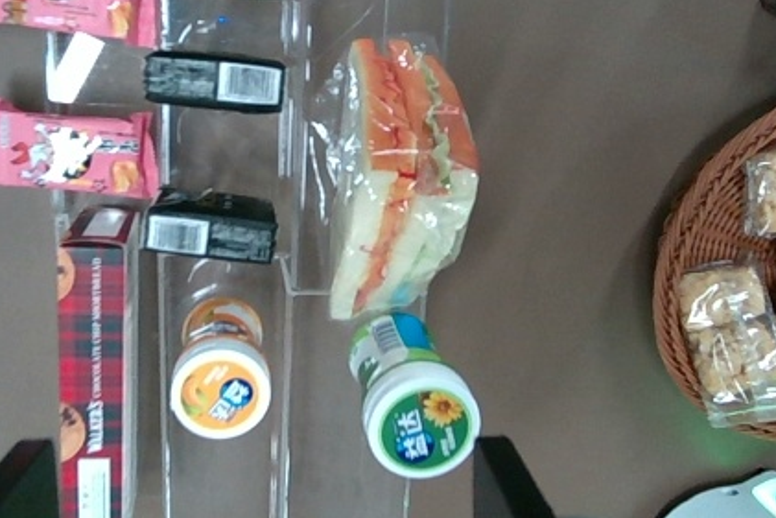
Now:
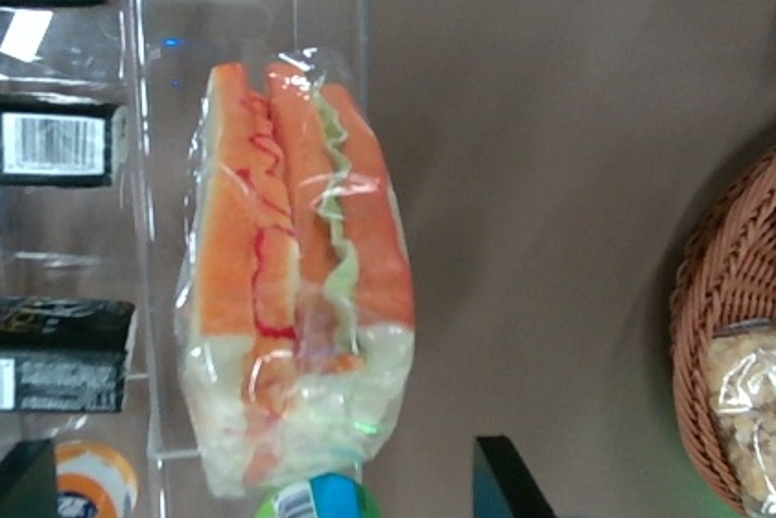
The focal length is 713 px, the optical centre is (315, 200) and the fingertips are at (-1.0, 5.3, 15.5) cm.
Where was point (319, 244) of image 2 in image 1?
[427, 136]
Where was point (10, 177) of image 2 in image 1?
[220, 103]
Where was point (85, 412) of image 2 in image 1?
[244, 264]
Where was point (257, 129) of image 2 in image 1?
[385, 77]
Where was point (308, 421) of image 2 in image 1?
[415, 234]
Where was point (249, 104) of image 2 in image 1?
[379, 63]
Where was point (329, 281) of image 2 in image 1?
[433, 151]
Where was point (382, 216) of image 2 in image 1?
[460, 125]
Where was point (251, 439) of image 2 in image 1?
[375, 254]
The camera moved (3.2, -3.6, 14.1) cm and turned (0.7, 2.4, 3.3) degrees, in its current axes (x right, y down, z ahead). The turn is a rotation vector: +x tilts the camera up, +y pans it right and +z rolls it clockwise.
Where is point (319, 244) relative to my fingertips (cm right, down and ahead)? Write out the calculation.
Same point in image 1: (427, 136)
Lens distortion: small
With the camera's turn undone = (427, 136) rotated by (-0.7, -2.4, -3.3) degrees = (393, 140)
Shift in y = 140 − 244 = -104 px
Pixels from centre = 140 − 200 = -60 px
Depth = (focal length × move down − pixels from centre × move ahead) ÷ shift = (713 × (-3.6) − (-60) × 14.1) ÷ (-104) = (-2566.8 − (-846)) ÷ (-104) = -1720.8 ÷ (-104) = 16.5 cm
Right of the camera = (x − centre x) × depth ÷ focal length = (319 − 315) × 16.5 ÷ 713 = 0.1 cm
Down from the camera = (y − centre y) × depth ÷ focal length = (244 − 200) × 16.5 ÷ 713 = 1.0 cm
Offset = (right, down, depth) − fingertips = (0.1, 1.0, 16.5) − (-1.0, 5.3, 15.5) = (1.1, -4.3, 1.0) cm
Between the fingers? no
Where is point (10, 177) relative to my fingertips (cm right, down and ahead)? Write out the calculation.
Same point in image 1: (220, 103)
Lens distortion: small
With the camera's turn undone = (220, 103) rotated by (-0.7, -2.4, -3.3) degrees = (184, 118)
Shift in x = 184 − 10 = 174 px
Pixels from centre = 184 − 315 = -131 px
Depth = (focal length × move right − pixels from centre × move ahead) ÷ shift = (713 × 3.2 − (-131) × 14.1) ÷ 174 = (2281.6 − (-1847.1)) ÷ 174 = 4128.7 ÷ 174 = 23.7 cm
Right of the camera = (x − centre x) × depth ÷ focal length = (10 − 315) × 23.7 ÷ 713 = -10.1 cm
Down from the camera = (y − centre y) × depth ÷ focal length = (177 − 200) × 23.7 ÷ 713 = -0.8 cm
Offset = (right, down, depth) − fingertips = (-10.1, -0.8, 23.7) − (-1.0, 5.3, 15.5) = (-9.1, -6.1, 8.2) cm
Between the fingers? no
